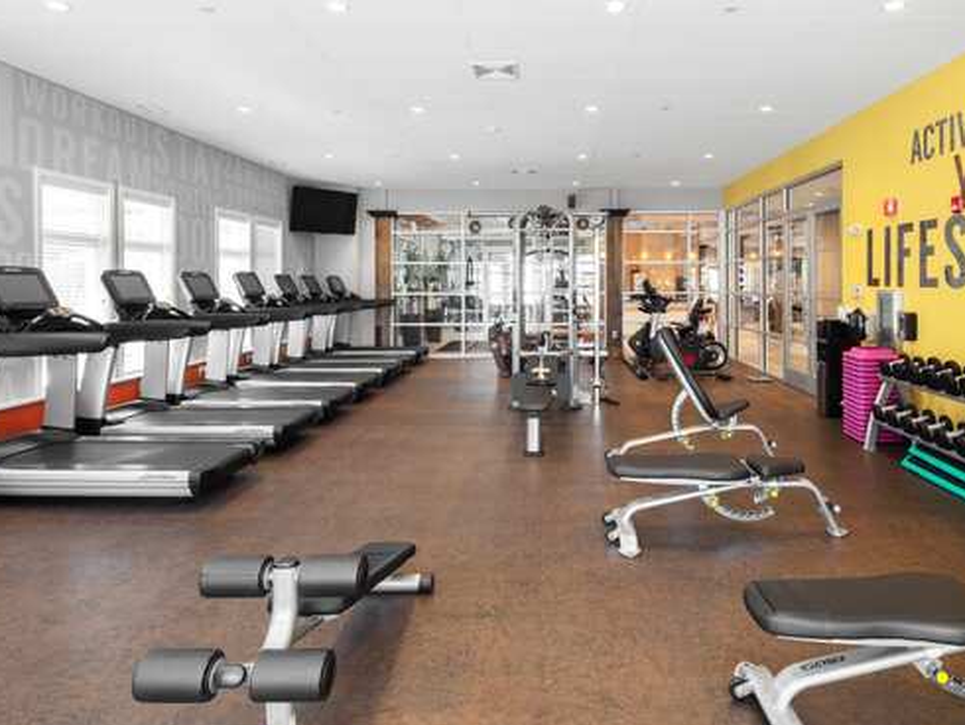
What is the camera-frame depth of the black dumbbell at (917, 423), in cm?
562.9
